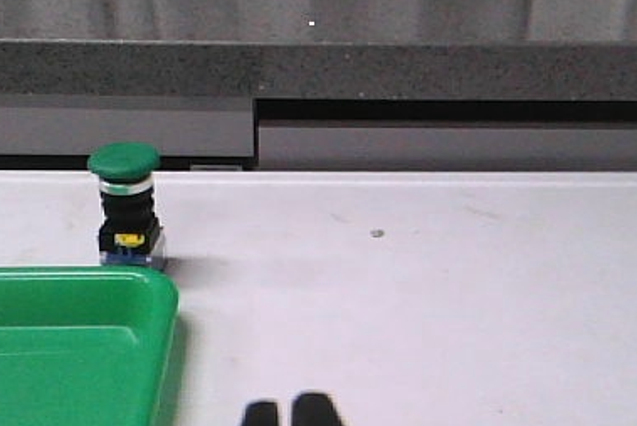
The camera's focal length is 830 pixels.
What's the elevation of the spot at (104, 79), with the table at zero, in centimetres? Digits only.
7.1
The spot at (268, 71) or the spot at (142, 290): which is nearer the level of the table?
spot at (142, 290)
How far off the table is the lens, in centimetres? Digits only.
25.7
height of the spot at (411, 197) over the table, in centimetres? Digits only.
0.0
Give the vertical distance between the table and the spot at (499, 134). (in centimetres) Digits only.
2.6
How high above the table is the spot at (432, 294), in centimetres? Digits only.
0.0
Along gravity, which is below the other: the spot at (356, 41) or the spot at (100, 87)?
spot at (100, 87)
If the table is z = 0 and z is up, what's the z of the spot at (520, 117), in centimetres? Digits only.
3.6
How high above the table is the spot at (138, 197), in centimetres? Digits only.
5.6
